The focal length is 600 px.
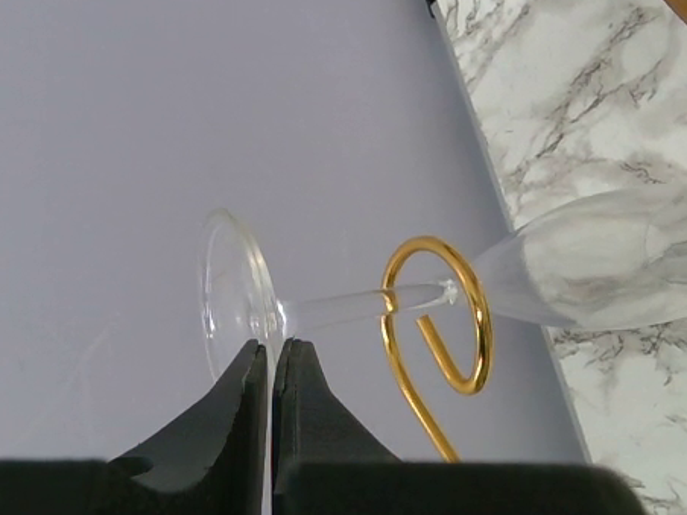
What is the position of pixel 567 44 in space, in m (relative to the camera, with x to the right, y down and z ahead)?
(0.161, -0.153, 0.444)

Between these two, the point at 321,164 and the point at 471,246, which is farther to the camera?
the point at 471,246

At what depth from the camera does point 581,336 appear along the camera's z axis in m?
0.480

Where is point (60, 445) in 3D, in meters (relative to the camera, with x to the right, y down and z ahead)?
(-0.184, 0.122, 0.370)

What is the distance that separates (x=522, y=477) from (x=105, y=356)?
406 millimetres

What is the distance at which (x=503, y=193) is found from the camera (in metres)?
0.525

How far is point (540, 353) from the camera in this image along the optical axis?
53.9 centimetres

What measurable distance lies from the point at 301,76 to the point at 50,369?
316 millimetres

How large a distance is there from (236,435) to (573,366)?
0.458m

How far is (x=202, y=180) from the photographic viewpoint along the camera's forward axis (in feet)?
1.511

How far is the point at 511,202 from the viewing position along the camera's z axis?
1.703ft

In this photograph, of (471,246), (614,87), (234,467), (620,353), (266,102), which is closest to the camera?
(234,467)

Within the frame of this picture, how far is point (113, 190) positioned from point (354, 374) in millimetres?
230

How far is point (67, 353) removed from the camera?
0.386m

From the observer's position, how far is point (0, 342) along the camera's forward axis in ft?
1.220

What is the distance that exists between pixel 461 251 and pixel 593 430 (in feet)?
0.598

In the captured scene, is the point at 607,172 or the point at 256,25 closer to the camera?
the point at 607,172

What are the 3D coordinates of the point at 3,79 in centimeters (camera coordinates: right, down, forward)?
(-24.7, -12.9, 42.0)

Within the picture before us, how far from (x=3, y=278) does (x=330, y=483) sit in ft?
1.371

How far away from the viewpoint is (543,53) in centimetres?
46.3

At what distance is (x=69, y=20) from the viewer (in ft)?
1.485

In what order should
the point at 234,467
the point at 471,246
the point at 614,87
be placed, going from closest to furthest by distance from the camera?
the point at 234,467, the point at 614,87, the point at 471,246
